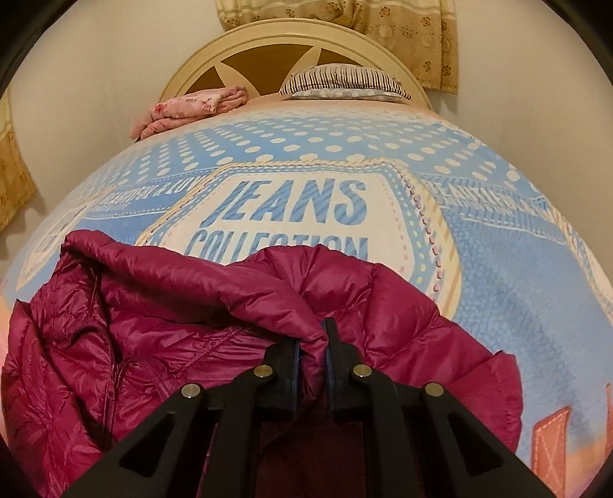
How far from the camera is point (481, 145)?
438 millimetres

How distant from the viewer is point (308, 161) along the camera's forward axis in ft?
1.079

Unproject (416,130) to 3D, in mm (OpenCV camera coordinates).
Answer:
(267, -334, 477)

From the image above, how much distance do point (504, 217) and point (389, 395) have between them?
29.1cm

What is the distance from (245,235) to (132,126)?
1245mm

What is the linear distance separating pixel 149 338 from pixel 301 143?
0.394 m

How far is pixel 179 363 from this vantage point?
0.112 meters

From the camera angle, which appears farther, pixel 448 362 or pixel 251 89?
pixel 251 89

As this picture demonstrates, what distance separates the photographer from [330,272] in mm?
143

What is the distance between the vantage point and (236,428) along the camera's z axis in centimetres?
4.9

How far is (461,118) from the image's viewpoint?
43.39 inches

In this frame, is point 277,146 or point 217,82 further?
point 217,82

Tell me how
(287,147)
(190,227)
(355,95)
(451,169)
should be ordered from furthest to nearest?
(355,95) > (287,147) > (451,169) > (190,227)

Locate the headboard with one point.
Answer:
[291, 42]

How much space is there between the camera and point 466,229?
20.1cm

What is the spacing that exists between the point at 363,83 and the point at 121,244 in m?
1.152

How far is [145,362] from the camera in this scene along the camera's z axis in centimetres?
11.3

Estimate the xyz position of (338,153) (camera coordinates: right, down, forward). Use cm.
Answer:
(4.7, -17.9, 35.0)
